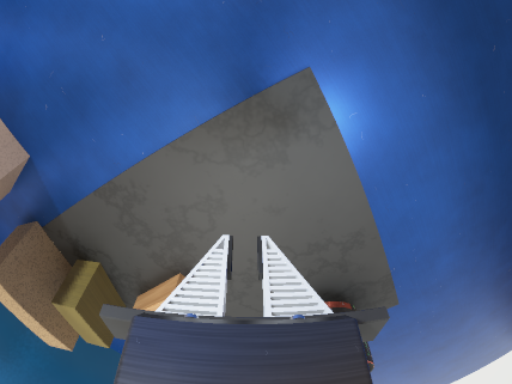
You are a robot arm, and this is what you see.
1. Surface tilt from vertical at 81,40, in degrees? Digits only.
90
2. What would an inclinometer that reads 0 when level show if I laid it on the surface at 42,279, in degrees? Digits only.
90
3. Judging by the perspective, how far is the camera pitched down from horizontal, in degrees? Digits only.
56
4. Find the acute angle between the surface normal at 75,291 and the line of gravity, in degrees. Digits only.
90
